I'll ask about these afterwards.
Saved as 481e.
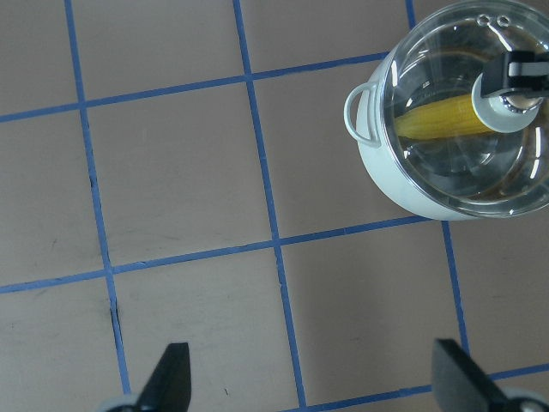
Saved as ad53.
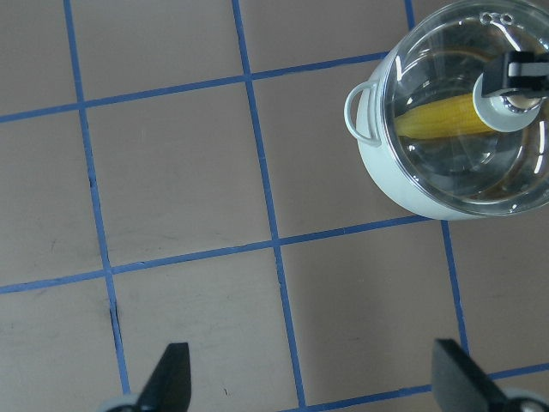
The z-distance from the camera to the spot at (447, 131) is 48 cm.
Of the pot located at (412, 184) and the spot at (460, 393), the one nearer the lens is the spot at (460, 393).
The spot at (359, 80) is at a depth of 56 cm.
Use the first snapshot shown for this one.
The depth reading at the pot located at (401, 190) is 47 cm.
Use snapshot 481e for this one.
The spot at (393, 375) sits 56 cm from the camera.
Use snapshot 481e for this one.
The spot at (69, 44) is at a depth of 56 cm.
